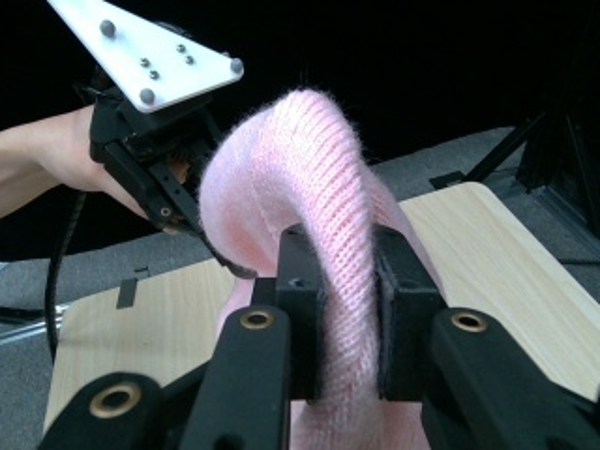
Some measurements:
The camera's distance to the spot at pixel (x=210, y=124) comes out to two hundred fifty-eight millimetres.
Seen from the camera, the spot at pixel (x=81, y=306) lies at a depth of five hundred twenty-seven millimetres.
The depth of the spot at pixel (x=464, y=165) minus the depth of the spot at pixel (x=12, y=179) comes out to one thousand two hundred seventy-three millimetres.
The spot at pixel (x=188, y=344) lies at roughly four hundred sixty-nine millimetres from the camera.
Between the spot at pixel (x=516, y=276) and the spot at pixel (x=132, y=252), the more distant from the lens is the spot at pixel (x=132, y=252).
